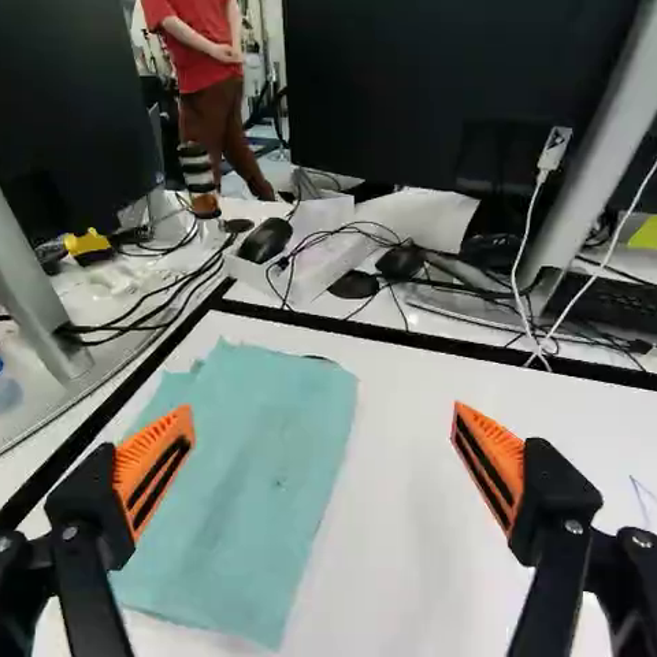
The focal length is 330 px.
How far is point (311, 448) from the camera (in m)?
0.309
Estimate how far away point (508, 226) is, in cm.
49.4
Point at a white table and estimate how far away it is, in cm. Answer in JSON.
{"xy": [418, 548], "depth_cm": 25.8}
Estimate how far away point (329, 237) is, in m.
0.553
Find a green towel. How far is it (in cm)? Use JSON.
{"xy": [262, 479], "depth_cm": 28.5}
